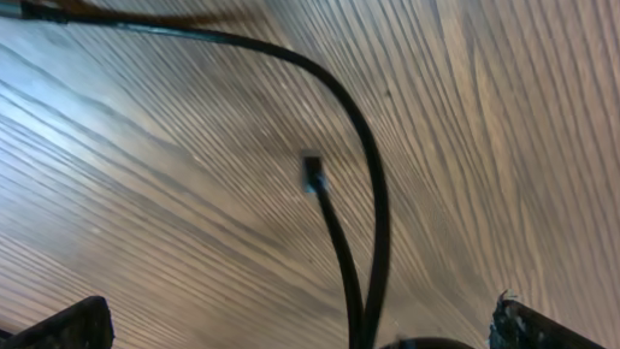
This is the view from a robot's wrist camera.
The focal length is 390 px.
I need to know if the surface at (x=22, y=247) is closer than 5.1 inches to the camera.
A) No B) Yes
A)
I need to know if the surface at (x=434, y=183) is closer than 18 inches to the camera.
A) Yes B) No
A)
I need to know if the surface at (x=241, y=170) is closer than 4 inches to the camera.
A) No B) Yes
A)
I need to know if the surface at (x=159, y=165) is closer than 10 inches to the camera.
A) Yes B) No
A)
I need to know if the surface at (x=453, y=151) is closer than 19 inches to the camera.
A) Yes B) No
A)
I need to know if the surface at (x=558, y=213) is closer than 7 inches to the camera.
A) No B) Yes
A)
